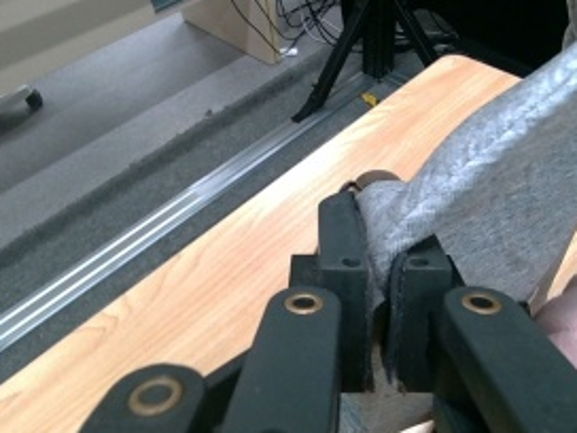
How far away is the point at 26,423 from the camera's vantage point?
0.342 m

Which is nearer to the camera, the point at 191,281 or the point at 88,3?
the point at 191,281

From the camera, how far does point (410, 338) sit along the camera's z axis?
0.080m

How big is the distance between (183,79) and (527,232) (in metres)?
1.664

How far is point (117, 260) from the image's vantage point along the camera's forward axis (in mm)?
1176

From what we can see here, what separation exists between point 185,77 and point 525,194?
1.678m

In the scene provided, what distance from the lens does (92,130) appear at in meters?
1.519

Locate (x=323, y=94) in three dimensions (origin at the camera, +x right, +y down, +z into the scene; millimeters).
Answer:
(112, -384, 1430)

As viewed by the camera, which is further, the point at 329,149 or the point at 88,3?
the point at 88,3

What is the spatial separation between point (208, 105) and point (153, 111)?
0.606 ft

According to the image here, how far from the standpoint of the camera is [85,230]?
1247 millimetres

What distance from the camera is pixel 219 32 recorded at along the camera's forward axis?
178.7cm

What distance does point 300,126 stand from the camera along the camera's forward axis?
143.4 cm

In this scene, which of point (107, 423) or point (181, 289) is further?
point (181, 289)

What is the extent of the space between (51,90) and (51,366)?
1.593 m

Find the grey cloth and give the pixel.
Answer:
[525, 162]

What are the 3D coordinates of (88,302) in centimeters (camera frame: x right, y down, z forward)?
(-47.2, 20.2, 112.0)

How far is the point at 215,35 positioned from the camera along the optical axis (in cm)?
182.4
